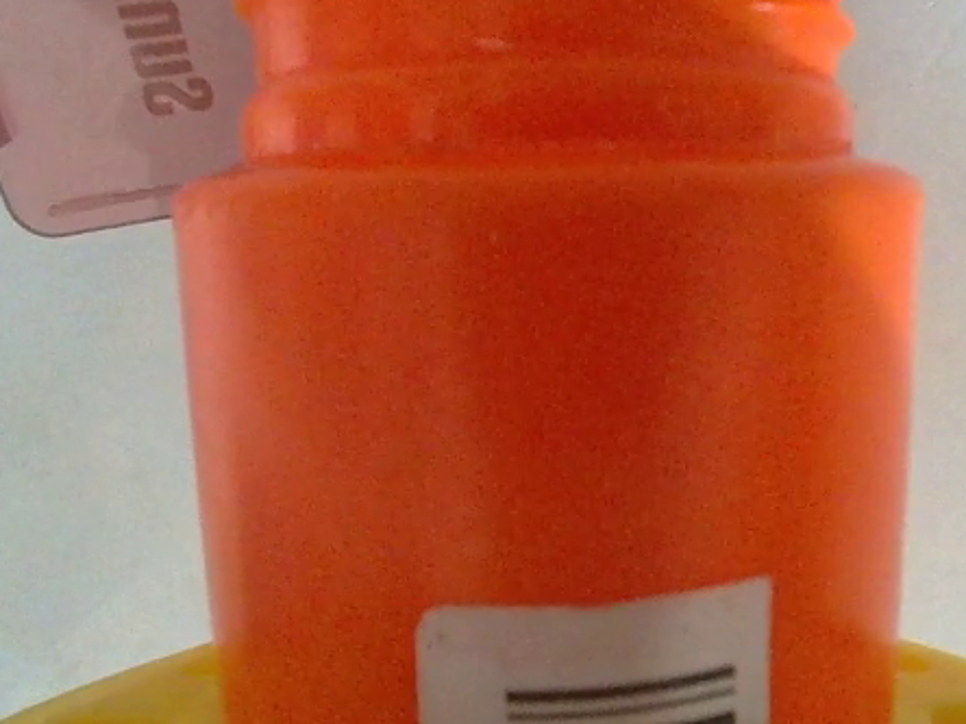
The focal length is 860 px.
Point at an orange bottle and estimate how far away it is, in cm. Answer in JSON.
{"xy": [547, 331], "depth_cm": 5.2}
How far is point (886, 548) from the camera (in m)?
0.063
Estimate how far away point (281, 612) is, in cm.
5.9
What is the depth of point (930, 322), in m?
0.106
